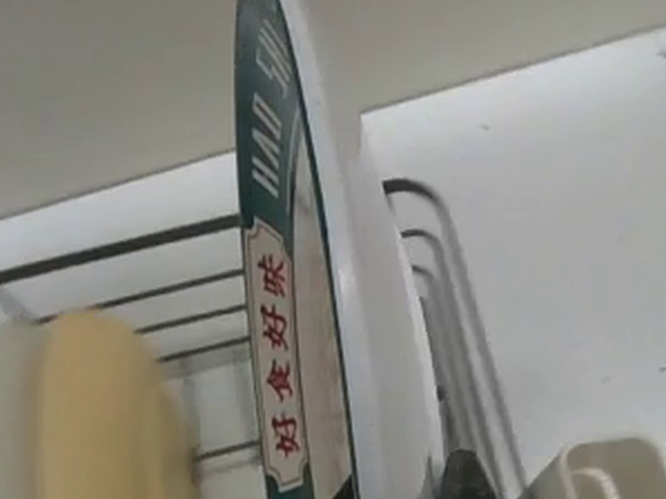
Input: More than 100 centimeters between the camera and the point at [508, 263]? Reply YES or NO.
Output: NO
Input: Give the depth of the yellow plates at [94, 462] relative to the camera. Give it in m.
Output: 0.298 meters
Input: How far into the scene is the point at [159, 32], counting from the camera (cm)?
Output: 48.2 centimeters
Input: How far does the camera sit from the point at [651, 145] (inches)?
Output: 21.0 inches
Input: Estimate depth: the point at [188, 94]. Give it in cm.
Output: 52.5 centimeters
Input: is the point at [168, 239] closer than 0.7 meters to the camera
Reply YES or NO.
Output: YES
